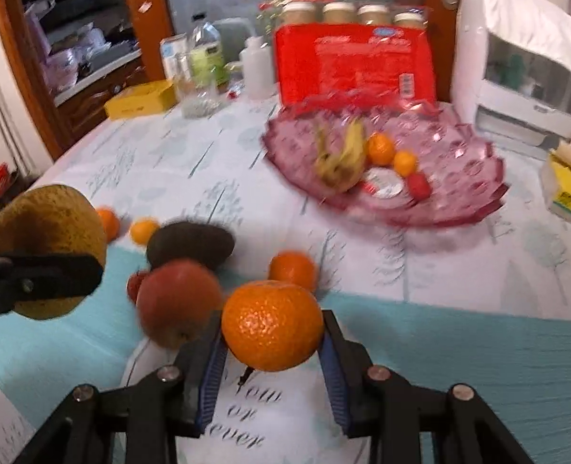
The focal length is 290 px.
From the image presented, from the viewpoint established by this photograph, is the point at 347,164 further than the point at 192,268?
Yes

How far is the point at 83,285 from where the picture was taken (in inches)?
3.93

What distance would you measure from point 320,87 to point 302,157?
18.2 centimetres

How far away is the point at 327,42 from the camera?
39.0 centimetres

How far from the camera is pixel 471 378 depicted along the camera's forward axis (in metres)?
0.177

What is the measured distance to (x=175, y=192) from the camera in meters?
0.355

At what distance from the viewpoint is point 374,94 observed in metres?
0.372

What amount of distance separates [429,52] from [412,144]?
0.701 feet

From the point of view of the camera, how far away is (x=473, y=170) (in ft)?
0.934

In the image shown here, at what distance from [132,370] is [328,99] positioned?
0.389 m

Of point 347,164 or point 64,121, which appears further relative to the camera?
point 64,121

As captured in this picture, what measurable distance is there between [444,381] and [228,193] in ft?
0.985

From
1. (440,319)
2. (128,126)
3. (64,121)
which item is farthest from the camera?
(64,121)

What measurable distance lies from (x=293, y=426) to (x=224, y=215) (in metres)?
0.226

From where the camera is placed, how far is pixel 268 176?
36.1 centimetres

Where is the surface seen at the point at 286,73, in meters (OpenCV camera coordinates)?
(0.005, -0.258, 0.426)

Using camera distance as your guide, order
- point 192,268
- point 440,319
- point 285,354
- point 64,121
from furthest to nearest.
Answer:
point 64,121
point 440,319
point 192,268
point 285,354

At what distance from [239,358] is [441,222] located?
0.176 m

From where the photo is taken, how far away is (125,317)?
236mm

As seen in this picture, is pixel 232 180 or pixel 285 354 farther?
pixel 232 180

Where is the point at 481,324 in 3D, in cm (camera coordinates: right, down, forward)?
(17.5, 8.0, 20.7)

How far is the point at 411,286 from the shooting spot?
0.794ft

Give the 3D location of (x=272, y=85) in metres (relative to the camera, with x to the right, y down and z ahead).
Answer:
(-0.024, -0.298, 0.537)
